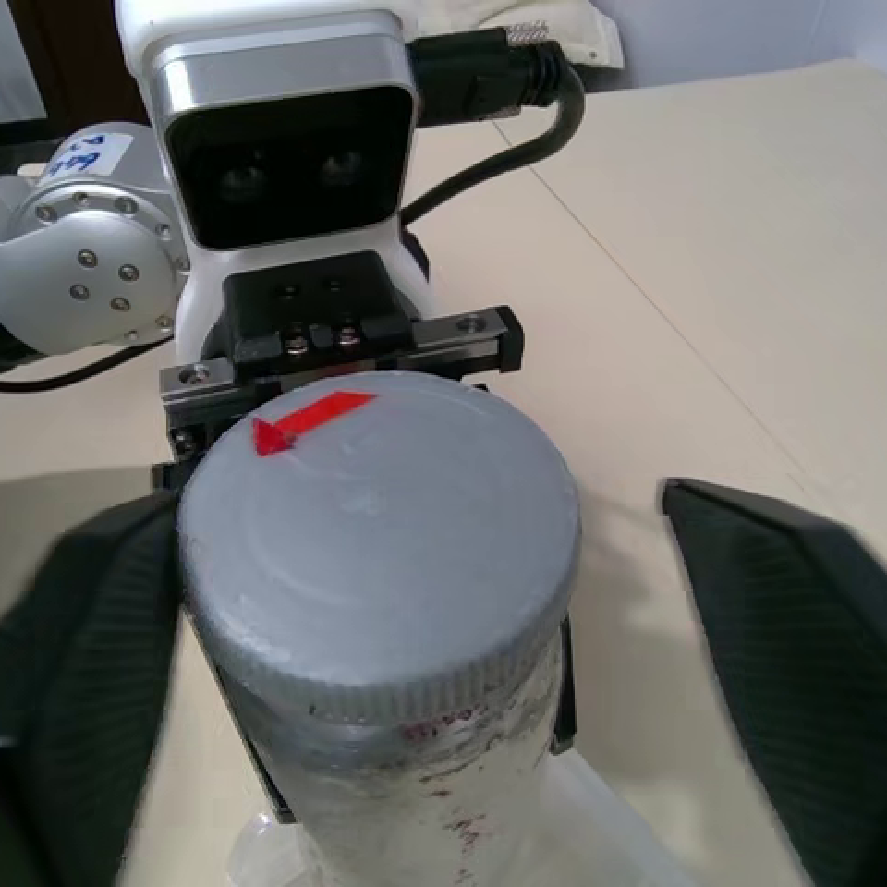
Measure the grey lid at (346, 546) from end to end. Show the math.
Real size ≈ 4.5 cm
Edge pixels: (182, 546), (577, 546)
Size in pixels = 577 - 182 = 395 px
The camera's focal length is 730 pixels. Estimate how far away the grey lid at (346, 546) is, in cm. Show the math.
Depth = focal length · real size / size in pixels = 730 · 4.5 / 395 = 8.3 cm
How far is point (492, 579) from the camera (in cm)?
7.8
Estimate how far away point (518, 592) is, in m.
0.08
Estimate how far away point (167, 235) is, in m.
0.21
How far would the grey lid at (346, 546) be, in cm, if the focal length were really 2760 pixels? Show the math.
Depth = focal length · real size / size in pixels = 2760 · 4.5 / 395 = 31.4 cm
